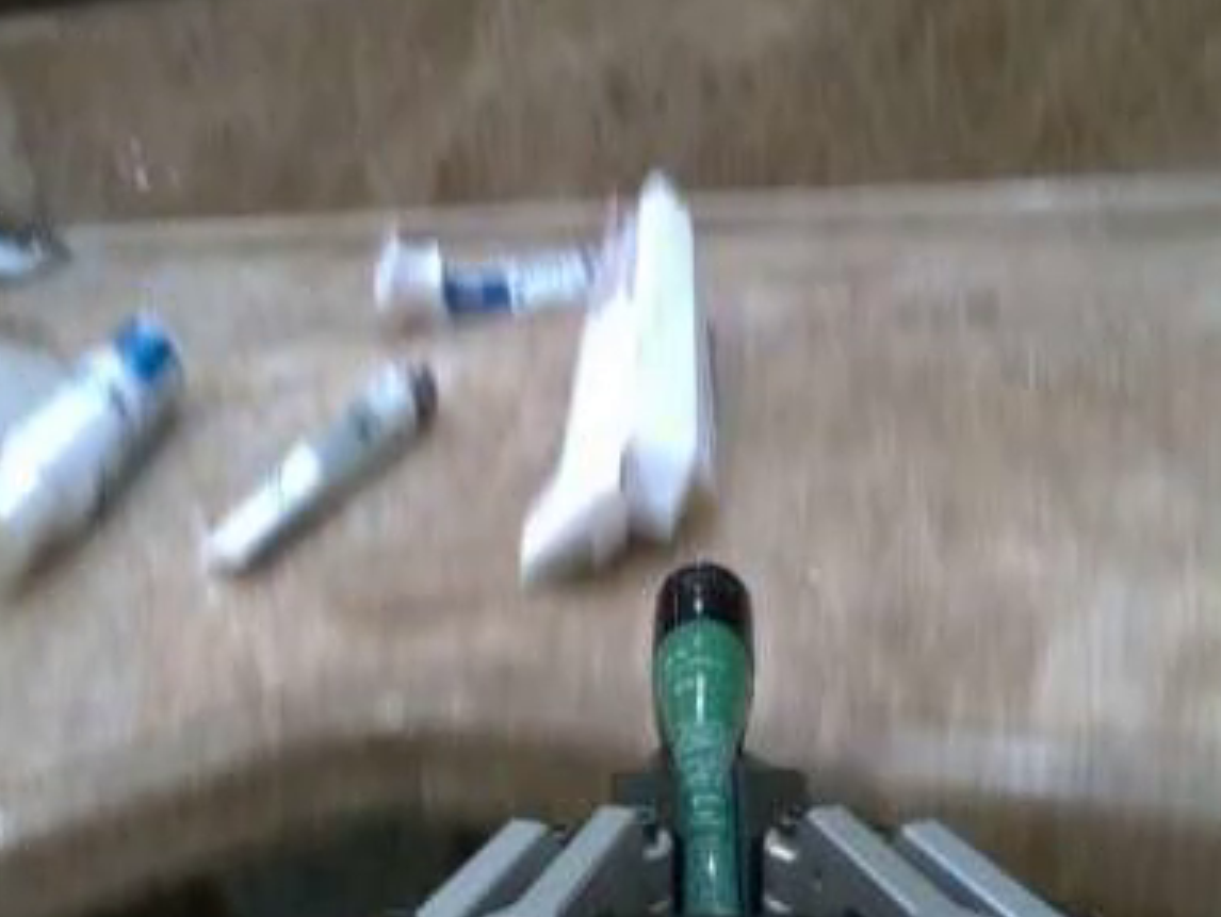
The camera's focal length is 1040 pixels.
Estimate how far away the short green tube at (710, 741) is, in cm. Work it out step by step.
Physical span ≈ 1.8 cm
Edge pixels: (660, 741), (743, 741)
Span in the image = 743 - 660 = 83 px
Depth = focal length · physical span / span in the image = 1040 · 1.8 / 83 = 22.6 cm
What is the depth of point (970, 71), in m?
0.58
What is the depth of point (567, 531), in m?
0.37
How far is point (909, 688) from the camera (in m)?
0.31
